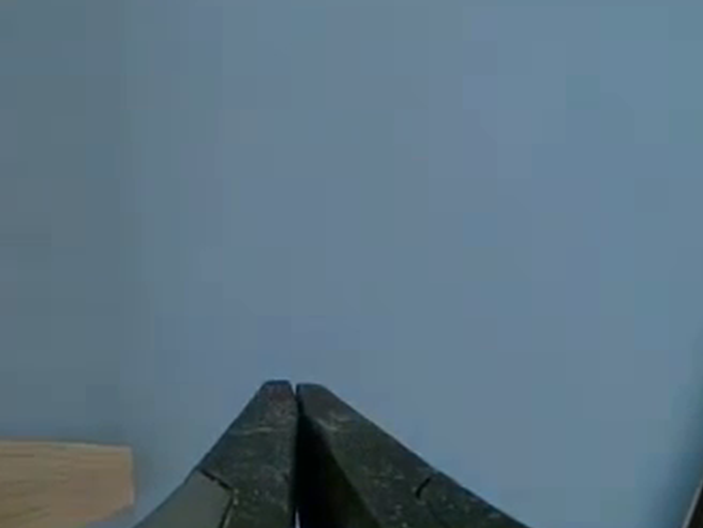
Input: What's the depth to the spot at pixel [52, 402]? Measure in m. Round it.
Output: 0.25 meters.
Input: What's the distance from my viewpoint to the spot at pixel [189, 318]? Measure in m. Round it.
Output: 0.27 meters.
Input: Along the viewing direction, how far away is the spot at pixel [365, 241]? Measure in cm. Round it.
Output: 28 centimeters.
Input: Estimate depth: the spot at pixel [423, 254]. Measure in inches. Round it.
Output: 11 inches.
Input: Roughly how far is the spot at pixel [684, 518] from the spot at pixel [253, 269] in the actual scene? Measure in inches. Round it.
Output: 7 inches.
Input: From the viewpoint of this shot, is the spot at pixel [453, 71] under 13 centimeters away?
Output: No.
